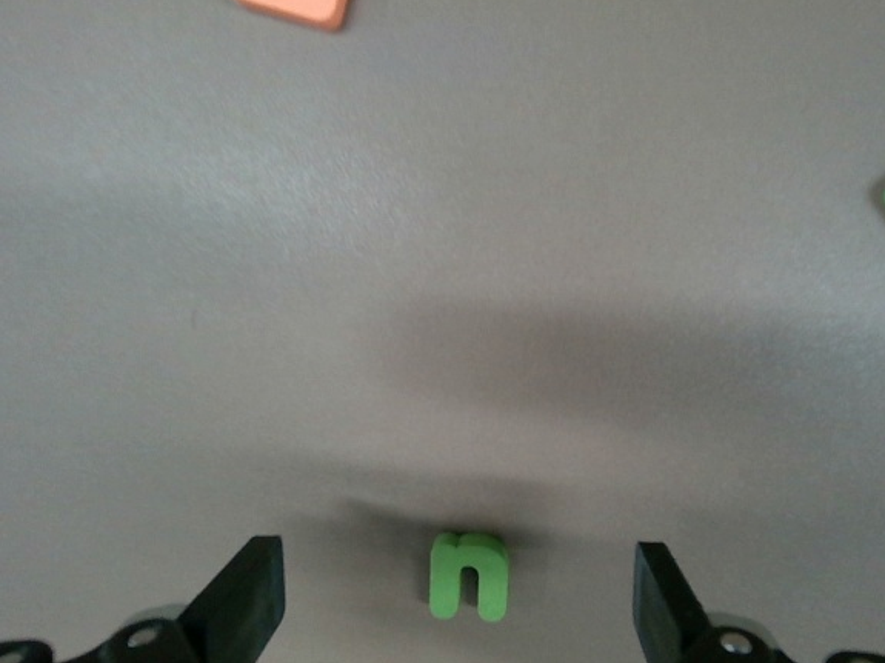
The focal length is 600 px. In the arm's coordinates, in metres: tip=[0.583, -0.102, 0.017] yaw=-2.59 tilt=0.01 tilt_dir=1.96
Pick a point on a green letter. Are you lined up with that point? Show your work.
Green letter: at (456, 553)
Going straight down, the gripper lands at: (462, 550)
Offset right in the picture: about -0.003 m
Offset up in the picture: about -0.001 m
Picture right, in the arm's axes = (cos(yaw), sin(yaw)) = (cos(-2.59), sin(-2.59)) = (-0.852, -0.524)
Picture up, in the arm's axes = (-sin(yaw), cos(yaw)) = (0.524, -0.852)
Move = offset right * picture right + offset up * picture up = -0.003 * (-0.852, -0.524) + (-0.001) * (0.524, -0.852) = (0.002, 0.002) m
New position = tip + move = (0.583, -0.102) + (0.002, 0.002) = (0.585, -0.100) m
Length of the move = sqrt(0.002^2 + 0.002^2) = 0.003 m
Lined up (within 0.02 m)? 0.003 < 0.02, so yes
